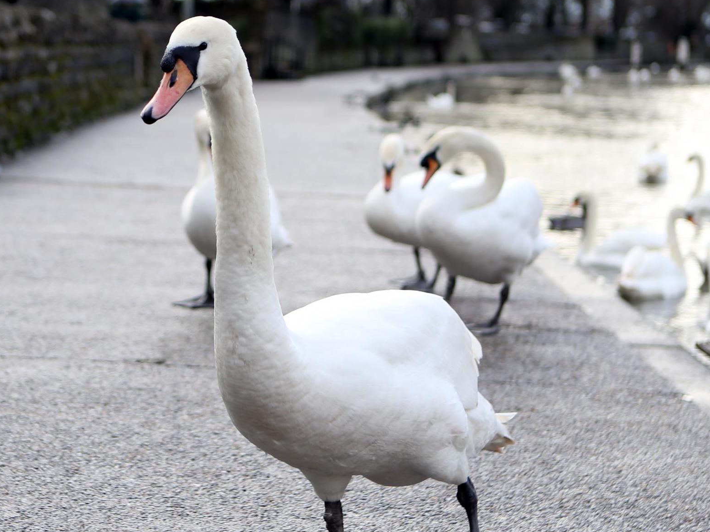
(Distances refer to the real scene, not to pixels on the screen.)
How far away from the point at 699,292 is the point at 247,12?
29866 millimetres

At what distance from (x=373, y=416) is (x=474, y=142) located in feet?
10.5

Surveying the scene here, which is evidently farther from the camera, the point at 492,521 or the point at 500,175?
the point at 500,175

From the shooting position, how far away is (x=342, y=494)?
2805 millimetres

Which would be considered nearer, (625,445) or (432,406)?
(432,406)

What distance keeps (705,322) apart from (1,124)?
7.70m

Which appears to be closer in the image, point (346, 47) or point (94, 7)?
point (94, 7)

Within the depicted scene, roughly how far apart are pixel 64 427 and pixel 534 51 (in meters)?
64.1

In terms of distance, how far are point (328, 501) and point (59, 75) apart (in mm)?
12748

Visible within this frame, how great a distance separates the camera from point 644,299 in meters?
7.96

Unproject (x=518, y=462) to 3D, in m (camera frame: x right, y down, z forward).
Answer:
(0.59, 0.71, 3.86)

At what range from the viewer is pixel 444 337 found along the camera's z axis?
2.87m

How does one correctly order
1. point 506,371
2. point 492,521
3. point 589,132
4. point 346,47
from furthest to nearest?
point 346,47 > point 589,132 > point 506,371 > point 492,521

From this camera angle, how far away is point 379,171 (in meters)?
12.3

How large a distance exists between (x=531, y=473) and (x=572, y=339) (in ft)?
6.16

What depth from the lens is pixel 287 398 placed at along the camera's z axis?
2.41 m

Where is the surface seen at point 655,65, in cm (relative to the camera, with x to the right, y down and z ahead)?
(1691, -1126, 6029)

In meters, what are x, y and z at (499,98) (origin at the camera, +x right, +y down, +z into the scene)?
(4.20, -4.89, 31.24)

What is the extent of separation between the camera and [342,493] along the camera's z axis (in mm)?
2770

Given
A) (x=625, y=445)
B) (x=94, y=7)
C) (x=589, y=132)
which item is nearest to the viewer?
(x=625, y=445)

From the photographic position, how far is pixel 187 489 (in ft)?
11.6

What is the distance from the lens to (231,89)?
2423mm

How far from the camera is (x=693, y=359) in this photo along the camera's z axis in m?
5.27
